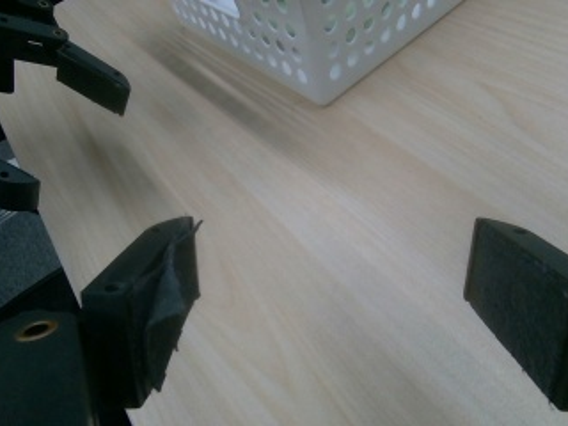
### camera to the point at (421, 87) distance pls
A rough figure will do.
9 inches.

### Quick one: the point at (203, 48) nearer the lens than the point at (540, 252)? Reply YES or NO.
NO.

### camera to the point at (329, 208) longer than camera to the point at (393, 398)? Reply YES or NO.
YES.

### nearer the camera? the point at (219, 38) or the point at (304, 293)
The point at (304, 293).

